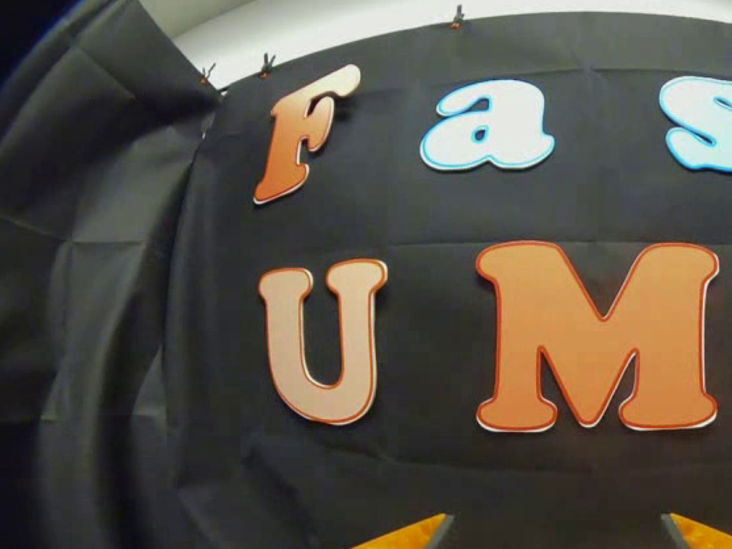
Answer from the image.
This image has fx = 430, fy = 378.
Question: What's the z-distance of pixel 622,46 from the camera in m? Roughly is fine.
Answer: 0.63

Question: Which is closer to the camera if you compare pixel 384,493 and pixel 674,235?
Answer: pixel 674,235

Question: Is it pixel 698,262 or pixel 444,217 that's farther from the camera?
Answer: pixel 444,217

